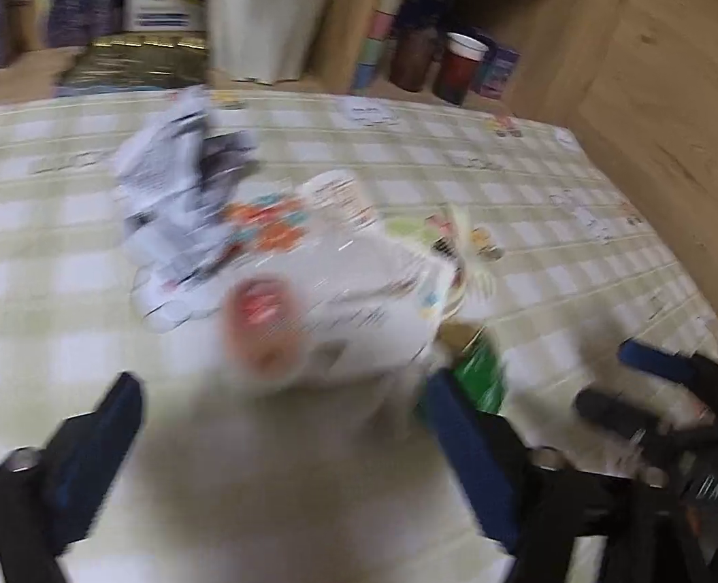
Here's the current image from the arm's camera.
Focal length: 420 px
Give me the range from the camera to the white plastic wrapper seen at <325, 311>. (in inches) 8.8 in
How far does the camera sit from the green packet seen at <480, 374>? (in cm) 22.5 cm
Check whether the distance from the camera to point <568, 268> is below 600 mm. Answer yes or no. Yes
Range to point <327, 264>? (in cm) 24.0 cm
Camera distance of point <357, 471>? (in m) 0.202 m
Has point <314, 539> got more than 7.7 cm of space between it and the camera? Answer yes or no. Yes
